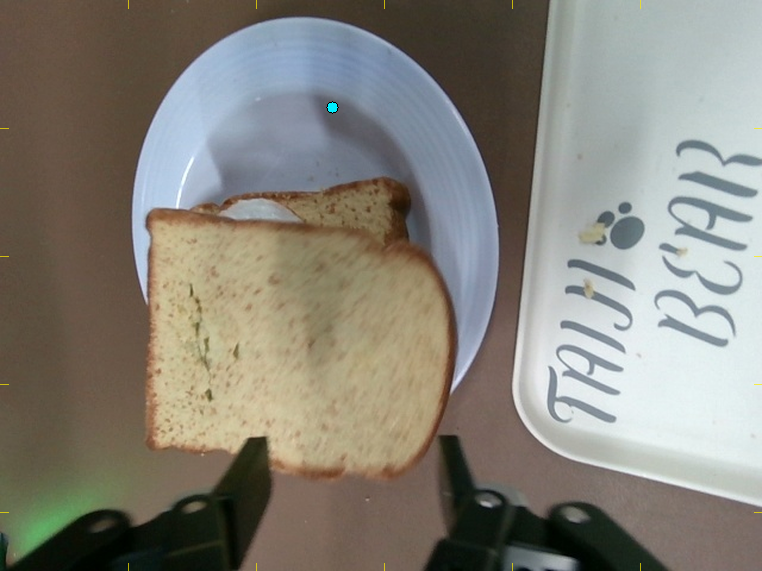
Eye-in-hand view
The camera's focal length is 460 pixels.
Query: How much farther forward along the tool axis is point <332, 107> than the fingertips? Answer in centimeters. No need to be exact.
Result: 8
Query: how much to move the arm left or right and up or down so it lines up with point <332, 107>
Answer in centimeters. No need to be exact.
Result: left 1, then up 14
